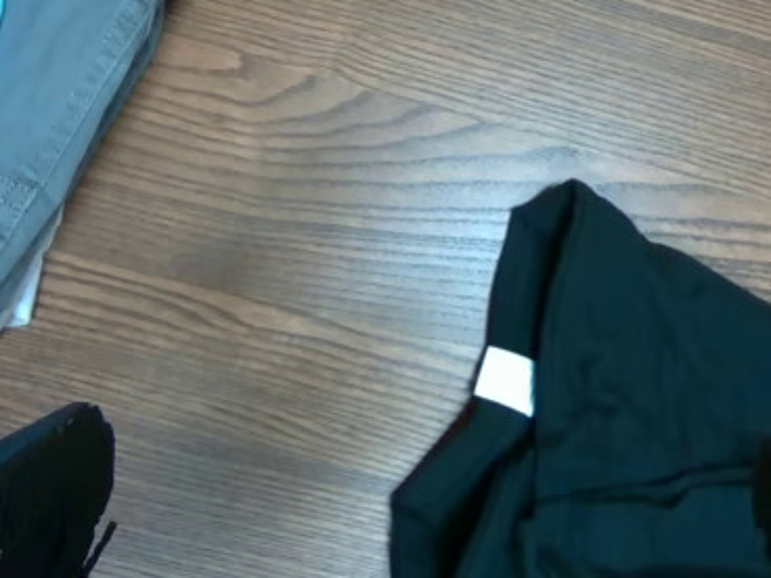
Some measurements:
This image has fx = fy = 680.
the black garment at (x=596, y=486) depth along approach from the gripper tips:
18.1cm
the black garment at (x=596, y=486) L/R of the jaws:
right
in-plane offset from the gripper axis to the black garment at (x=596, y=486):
8.2cm right, then 21.5cm down
